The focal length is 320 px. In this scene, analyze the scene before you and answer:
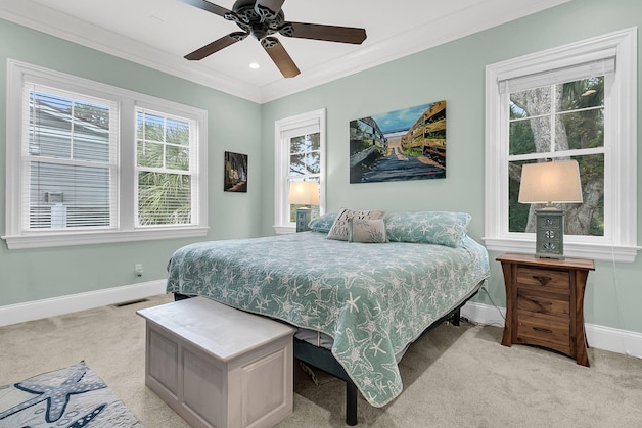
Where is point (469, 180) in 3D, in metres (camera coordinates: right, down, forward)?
(1.42, -0.32, 3.06)

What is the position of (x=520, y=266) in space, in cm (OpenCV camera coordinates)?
(149, 39, 238)

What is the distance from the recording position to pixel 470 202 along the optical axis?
305cm

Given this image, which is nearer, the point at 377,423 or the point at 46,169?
the point at 377,423

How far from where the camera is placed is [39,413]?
1596 mm

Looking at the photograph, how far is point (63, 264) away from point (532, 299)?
4.16m

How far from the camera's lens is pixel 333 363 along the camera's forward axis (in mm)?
1469

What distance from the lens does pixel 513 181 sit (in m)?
2.93

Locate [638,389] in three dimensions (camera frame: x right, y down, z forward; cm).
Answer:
(183, 101, 184)

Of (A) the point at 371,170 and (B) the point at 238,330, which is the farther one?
(A) the point at 371,170

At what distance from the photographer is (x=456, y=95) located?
123 inches

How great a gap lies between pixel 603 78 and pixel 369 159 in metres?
2.11

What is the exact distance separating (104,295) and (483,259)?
376 cm

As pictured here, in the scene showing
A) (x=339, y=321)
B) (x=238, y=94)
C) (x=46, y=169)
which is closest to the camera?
(x=339, y=321)

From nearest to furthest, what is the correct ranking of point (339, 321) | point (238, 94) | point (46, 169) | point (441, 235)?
1. point (339, 321)
2. point (441, 235)
3. point (46, 169)
4. point (238, 94)

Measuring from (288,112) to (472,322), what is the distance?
3.52 m

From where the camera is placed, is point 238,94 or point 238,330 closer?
point 238,330

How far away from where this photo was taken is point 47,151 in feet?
10.1

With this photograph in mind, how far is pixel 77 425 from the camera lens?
1.51 m

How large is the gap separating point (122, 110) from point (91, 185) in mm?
883

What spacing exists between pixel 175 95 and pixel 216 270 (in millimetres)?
2898

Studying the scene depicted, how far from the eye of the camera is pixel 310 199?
3.99 metres

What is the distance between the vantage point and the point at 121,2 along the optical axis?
9.34 feet
